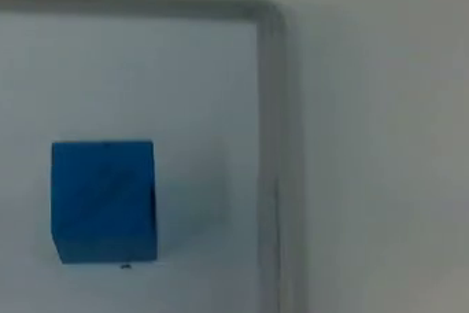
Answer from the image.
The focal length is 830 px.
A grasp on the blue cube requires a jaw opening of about 1.9 in.
